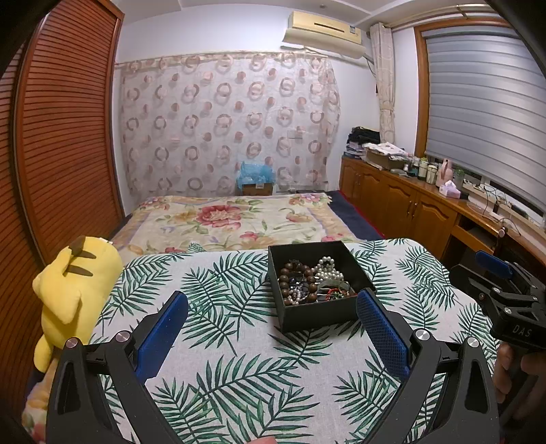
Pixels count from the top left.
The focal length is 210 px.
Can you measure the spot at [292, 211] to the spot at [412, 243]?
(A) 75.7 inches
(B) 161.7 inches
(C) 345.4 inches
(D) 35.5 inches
(D)
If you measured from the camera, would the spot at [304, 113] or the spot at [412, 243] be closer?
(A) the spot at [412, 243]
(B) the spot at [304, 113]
(A)
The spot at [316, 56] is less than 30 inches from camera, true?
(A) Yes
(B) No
(B)
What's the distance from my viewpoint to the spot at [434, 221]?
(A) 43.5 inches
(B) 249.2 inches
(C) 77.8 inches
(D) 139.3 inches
(A)
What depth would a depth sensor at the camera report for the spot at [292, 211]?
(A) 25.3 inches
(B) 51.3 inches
(B)
